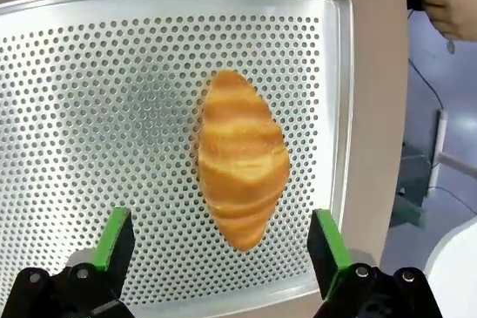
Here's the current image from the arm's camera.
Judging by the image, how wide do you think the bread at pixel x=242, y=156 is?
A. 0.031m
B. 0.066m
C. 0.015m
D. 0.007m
B
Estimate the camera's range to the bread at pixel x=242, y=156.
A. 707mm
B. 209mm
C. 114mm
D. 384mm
B
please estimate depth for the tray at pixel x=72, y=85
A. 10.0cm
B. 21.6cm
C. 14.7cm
B
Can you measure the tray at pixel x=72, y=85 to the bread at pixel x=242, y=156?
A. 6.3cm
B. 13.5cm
B
